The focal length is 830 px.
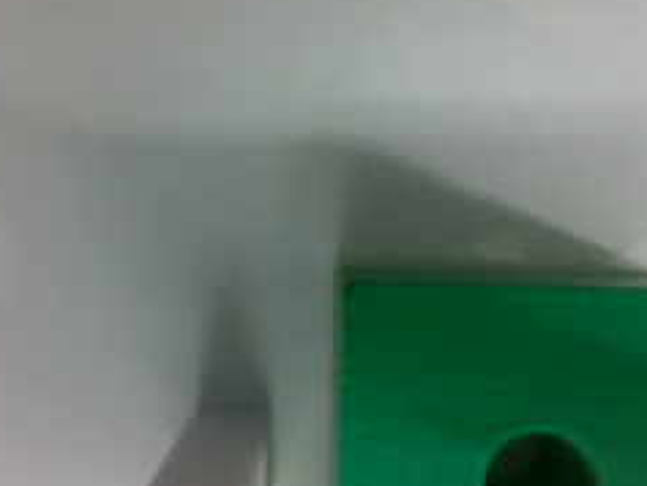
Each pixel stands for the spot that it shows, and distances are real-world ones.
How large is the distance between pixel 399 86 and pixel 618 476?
74 mm

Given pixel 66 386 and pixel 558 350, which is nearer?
pixel 558 350

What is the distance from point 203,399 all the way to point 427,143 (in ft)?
0.203

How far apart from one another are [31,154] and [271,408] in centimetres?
6.3

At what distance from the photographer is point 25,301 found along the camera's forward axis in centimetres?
15.1

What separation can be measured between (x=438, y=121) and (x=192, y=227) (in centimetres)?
4.8

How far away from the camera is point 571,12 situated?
0.495 feet

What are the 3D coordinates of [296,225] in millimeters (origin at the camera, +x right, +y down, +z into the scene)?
(-5, -3, 152)

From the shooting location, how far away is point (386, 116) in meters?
0.151

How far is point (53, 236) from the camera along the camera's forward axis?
151 mm

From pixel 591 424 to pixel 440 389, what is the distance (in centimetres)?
2.2

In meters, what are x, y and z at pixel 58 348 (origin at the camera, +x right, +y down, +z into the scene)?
(-0.048, 0.019, 0.152)

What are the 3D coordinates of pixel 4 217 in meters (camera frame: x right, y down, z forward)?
(-0.057, -0.005, 0.150)

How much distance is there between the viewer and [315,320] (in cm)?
15.2

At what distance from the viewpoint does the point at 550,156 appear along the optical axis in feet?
0.498

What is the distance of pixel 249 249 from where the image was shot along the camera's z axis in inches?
5.97

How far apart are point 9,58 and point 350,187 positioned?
65 mm

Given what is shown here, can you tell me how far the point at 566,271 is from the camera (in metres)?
0.153

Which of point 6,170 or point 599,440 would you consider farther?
point 6,170

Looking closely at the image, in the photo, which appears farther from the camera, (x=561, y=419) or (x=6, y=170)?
(x=6, y=170)

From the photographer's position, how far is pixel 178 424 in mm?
153
